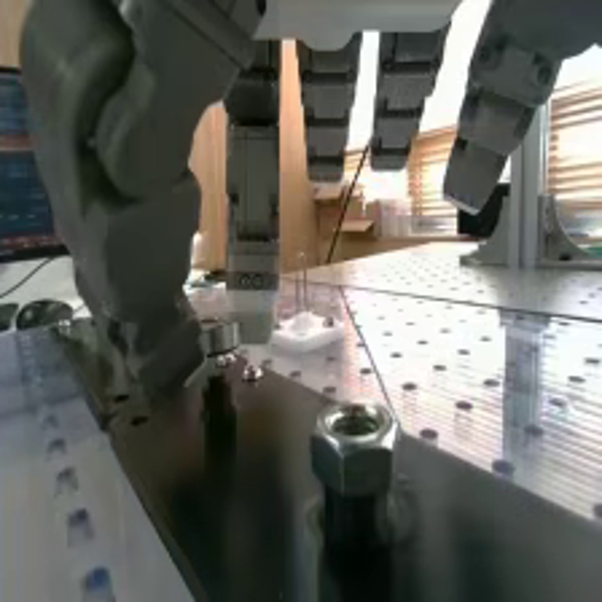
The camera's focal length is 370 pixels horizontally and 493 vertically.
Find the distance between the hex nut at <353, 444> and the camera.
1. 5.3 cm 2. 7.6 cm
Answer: 2.
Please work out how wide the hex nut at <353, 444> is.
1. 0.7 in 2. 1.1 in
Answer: 1.
